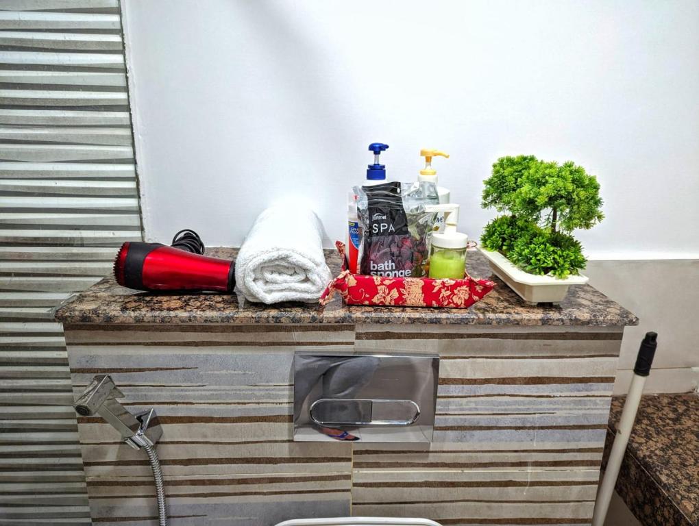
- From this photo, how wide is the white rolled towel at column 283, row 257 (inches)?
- 5.9 in.
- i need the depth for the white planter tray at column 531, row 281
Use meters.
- 0.997 m.
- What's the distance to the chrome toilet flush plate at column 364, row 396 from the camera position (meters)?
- 1.042 m.
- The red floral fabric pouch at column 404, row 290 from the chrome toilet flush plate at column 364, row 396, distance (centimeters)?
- 19.2 cm.
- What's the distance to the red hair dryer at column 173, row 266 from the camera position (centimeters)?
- 101.7 cm.
